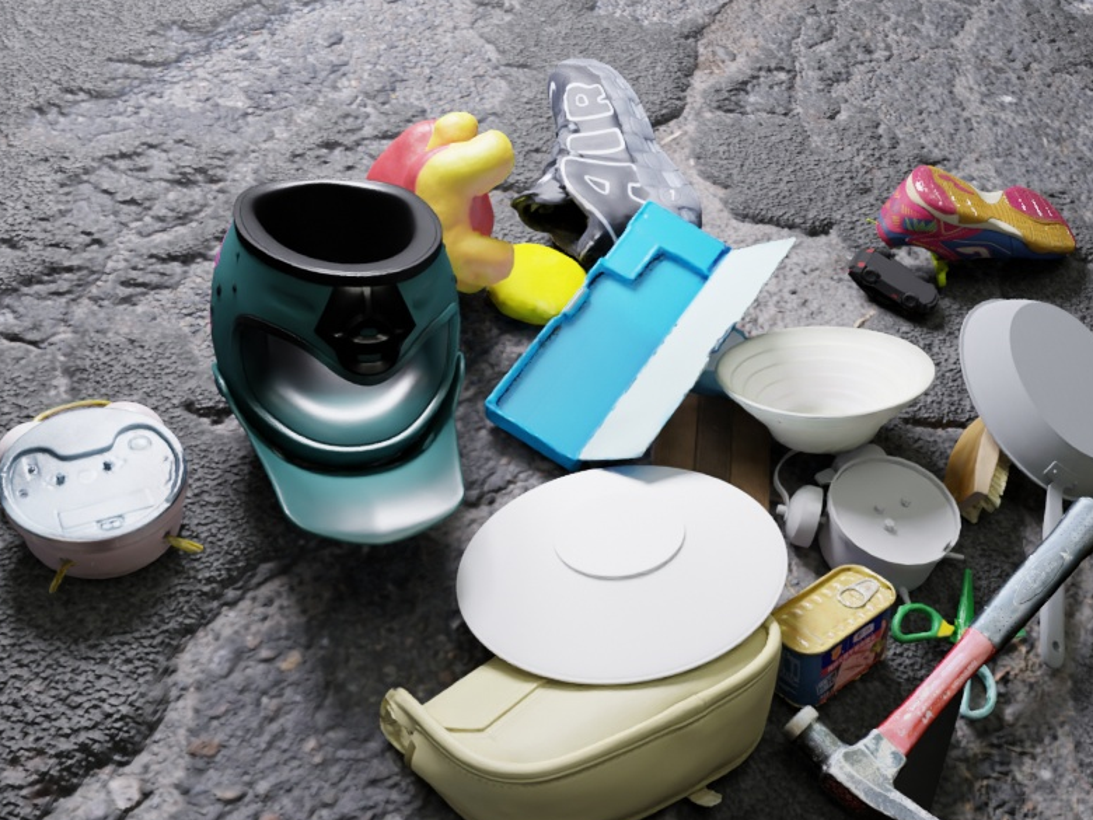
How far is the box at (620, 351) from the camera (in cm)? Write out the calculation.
Opposite edges: (487, 417), (793, 240)
Physical size ≈ 28.6 cm
Size in pixels = sqrt((793 - 487)^2 + (417 - 240)^2) = 354 px
Focal length ≈ 1290 px
Distance from the camera = focal length * physical size / size in pixels = 1290 * 28.6 / 354 = 104.2 cm
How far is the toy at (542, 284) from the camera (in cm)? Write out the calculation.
Opposite edges: (556, 249), (514, 319)
Physical size ≈ 7.1 cm
Size in pixels = sqrt((556 - 514)^2 + (319 - 249)^2) = 82 px
Distance from the camera = focal length * physical size / size in pixels = 1290 * 7.1 / 82 = 111.7 cm
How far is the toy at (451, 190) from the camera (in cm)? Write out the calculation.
Opposite edges: (401, 132), (512, 269)
Physical size ≈ 14.7 cm
Size in pixels = sqrt((512 - 401)^2 + (269 - 132)^2) = 176 px
Distance from the camera = focal length * physical size / size in pixels = 1290 * 14.7 / 176 = 107.7 cm
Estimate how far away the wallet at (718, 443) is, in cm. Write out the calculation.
Opposite edges: (652, 443), (771, 490)
Physical size ≈ 10.3 cm
Size in pixels = sqrt((771 - 652)^2 + (490 - 443)^2) = 128 px
Distance from the camera = focal length * physical size / size in pixels = 1290 * 10.3 / 128 = 103.8 cm
